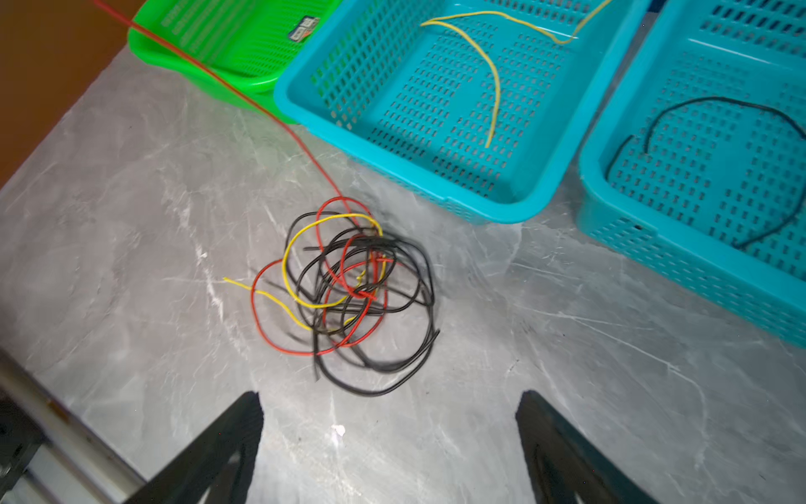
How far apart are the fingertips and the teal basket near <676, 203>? approx 35.4 centimetres
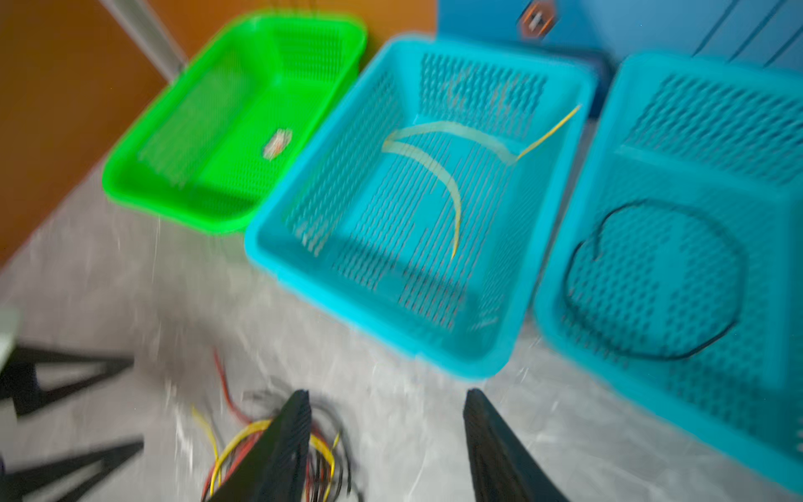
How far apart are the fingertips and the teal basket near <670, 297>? approx 36.3 centimetres
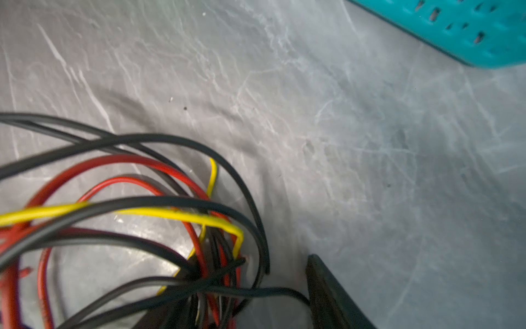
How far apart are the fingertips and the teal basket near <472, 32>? approx 14.6 centimetres
